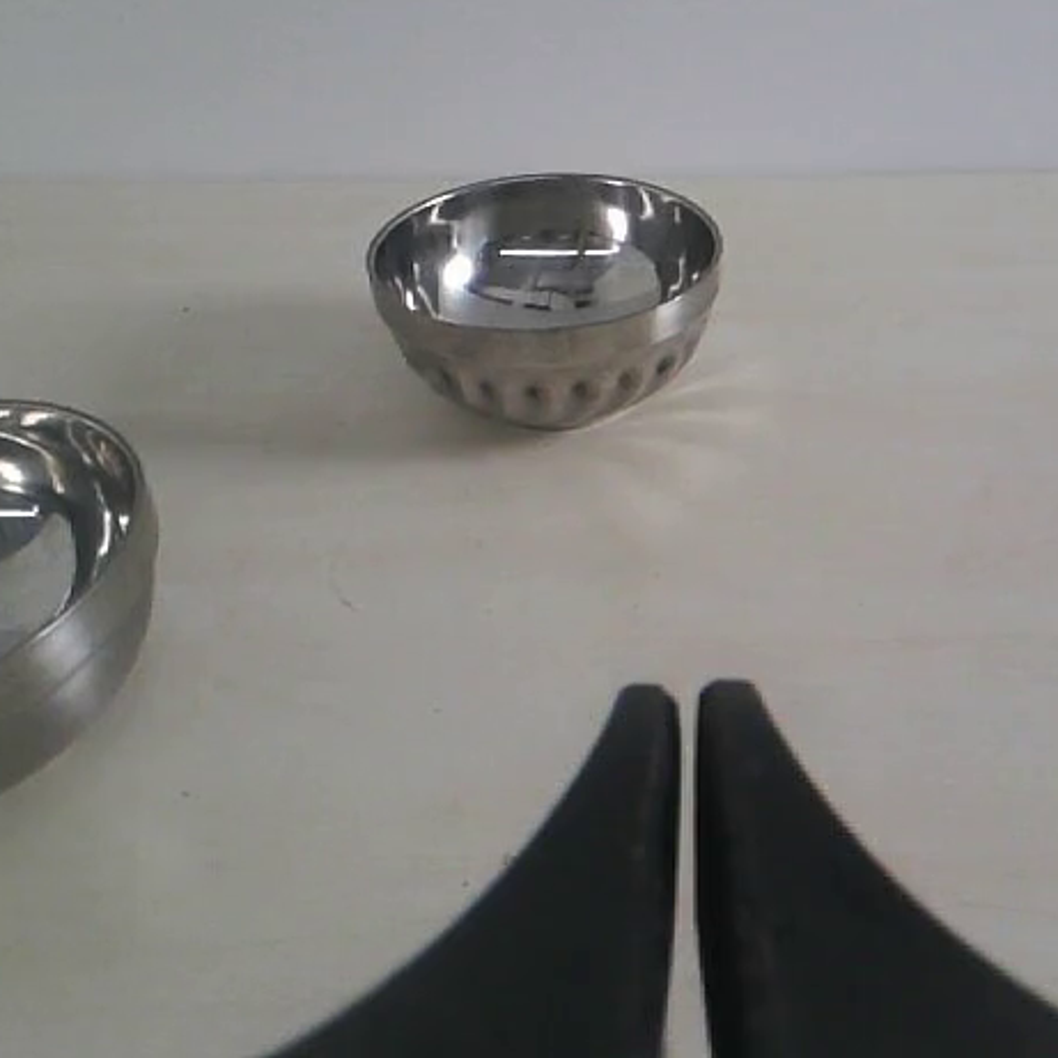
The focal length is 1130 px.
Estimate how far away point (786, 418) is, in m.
0.464
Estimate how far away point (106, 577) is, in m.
0.302
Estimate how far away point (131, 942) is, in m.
0.282
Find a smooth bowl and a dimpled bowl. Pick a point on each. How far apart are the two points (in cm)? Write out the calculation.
Smooth bowl: pixel (35, 579), depth ≈ 36.7 cm
Dimpled bowl: pixel (545, 294), depth ≈ 46.5 cm
Gap in the image plane ≈ 18.4 cm
Depth gap = 46.5 - 36.7 = 9.8 cm
Distance = sqrt(gap in the image plane^2 + depth gap^2) = sqrt(18.4^2 + 9.8^2) = 20.8 cm
